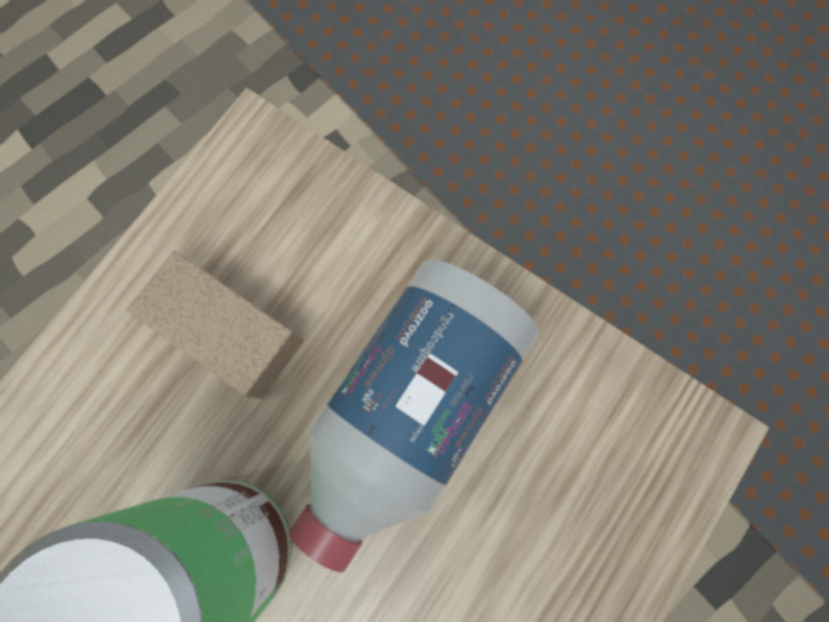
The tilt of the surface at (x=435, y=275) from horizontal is 42 deg.
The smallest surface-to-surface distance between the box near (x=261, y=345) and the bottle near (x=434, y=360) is 3.4 centimetres.
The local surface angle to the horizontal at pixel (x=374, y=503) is 41 deg.
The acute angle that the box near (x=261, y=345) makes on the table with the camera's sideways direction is 34 deg.
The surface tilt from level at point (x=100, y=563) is 0 deg.
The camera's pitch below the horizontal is 79 deg.
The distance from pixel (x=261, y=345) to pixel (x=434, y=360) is 8.9 centimetres.
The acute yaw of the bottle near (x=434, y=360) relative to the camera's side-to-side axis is 57 deg.
